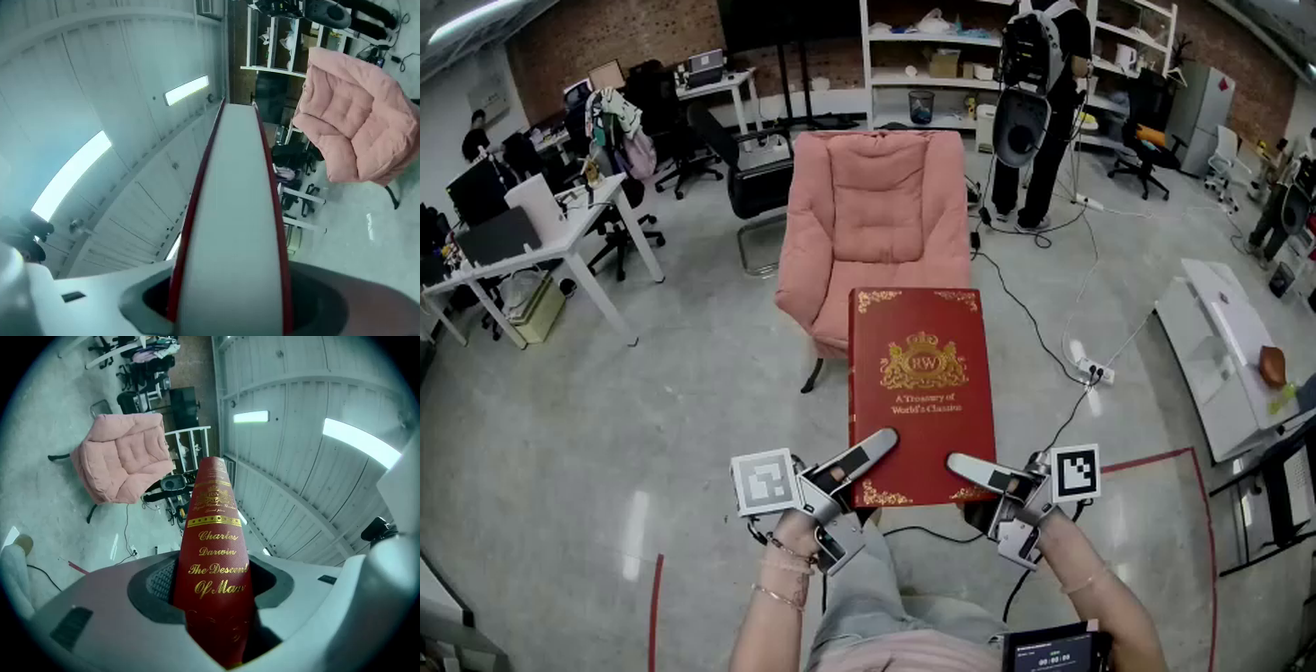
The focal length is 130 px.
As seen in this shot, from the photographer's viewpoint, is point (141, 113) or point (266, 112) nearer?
point (141, 113)

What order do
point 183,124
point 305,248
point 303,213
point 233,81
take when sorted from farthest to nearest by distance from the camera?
point 233,81 → point 183,124 → point 303,213 → point 305,248

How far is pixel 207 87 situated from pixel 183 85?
1.413 meters

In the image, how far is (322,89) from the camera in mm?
696

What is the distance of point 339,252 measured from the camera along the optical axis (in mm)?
814

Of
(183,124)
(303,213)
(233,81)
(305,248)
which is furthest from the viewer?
(233,81)

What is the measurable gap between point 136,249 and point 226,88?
4.231m

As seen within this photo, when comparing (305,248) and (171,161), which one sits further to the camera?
(171,161)

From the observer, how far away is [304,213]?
2172mm

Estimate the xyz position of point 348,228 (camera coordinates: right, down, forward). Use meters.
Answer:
(1.376, 0.566, 0.845)

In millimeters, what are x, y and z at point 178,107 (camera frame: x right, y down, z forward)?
(-634, -1182, 2624)

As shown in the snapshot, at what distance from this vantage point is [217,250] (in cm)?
6.8

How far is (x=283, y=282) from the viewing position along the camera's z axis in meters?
0.050

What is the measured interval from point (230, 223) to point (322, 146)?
102.6 cm

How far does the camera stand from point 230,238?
7.2 centimetres

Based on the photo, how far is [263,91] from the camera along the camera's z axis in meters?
2.768

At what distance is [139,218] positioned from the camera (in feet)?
7.393

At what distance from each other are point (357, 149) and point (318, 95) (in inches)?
18.48

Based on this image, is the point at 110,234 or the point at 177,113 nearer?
the point at 110,234

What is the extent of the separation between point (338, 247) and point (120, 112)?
3047mm

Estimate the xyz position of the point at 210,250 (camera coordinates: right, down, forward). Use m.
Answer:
(-0.001, 0.046, 0.068)

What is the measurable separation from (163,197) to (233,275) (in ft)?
9.671

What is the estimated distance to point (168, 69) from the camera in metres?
2.119
